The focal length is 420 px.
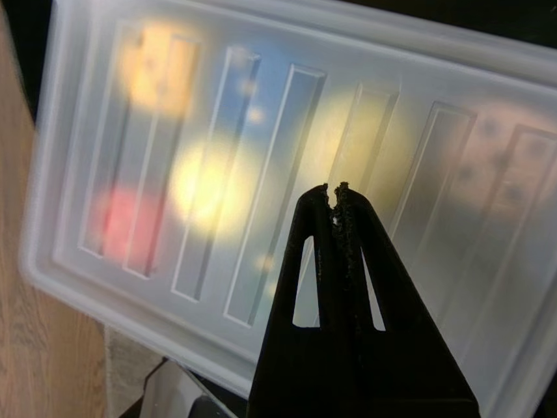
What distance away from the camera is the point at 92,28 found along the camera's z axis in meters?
0.216

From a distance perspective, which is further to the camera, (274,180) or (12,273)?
(12,273)

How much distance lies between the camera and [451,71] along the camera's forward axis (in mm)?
170

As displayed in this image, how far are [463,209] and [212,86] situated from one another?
5.01 inches

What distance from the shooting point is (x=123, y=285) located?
23.3 cm

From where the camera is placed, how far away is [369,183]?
187mm

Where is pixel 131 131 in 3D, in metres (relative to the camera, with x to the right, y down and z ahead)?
(-0.076, -0.039, 0.219)

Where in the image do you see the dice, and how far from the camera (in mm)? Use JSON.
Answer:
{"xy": [507, 156], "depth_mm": 169}

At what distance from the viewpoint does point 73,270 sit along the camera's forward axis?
0.789ft

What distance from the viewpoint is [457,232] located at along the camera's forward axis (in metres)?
0.179

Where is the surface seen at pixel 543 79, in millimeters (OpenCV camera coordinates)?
(103, -50, 160)

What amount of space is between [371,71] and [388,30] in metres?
0.017

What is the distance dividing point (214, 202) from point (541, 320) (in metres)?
0.156

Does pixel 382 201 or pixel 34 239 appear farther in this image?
pixel 34 239

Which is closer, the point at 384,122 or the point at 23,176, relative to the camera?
the point at 384,122

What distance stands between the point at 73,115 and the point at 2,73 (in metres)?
0.831

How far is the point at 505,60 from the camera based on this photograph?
6.36 inches

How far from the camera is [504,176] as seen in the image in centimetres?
17.0
